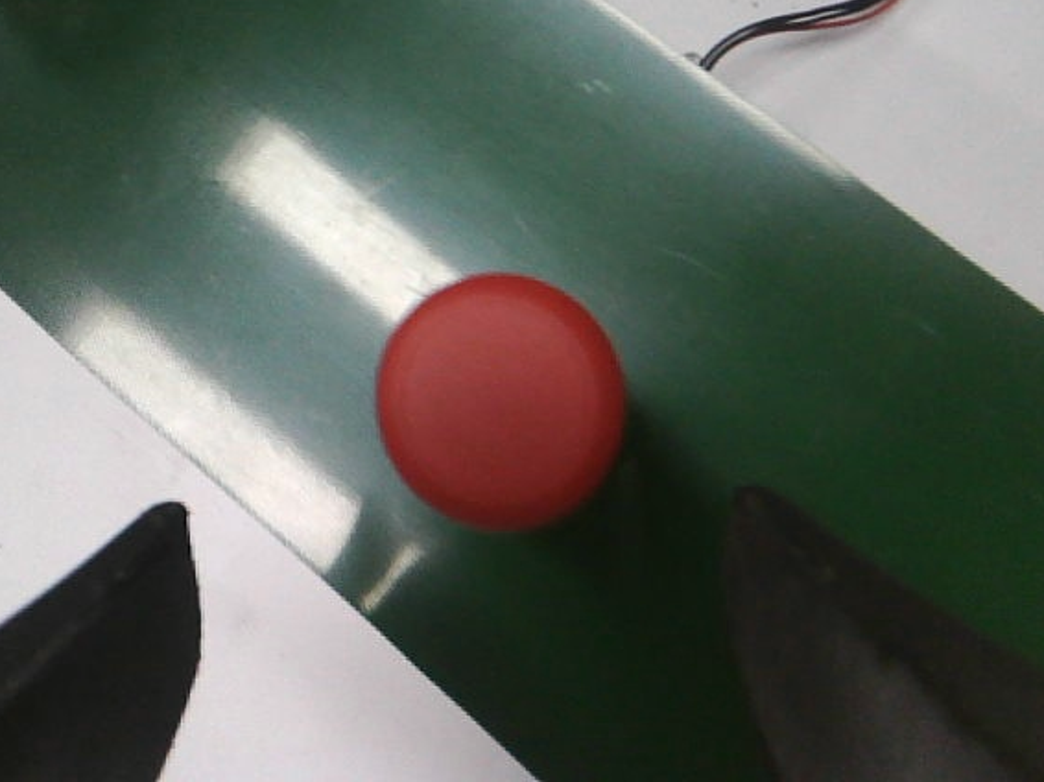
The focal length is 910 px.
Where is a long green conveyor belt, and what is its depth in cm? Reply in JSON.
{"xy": [216, 128], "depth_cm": 22.5}
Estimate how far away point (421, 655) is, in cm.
20.4
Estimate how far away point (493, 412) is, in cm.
13.0
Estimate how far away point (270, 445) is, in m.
0.21
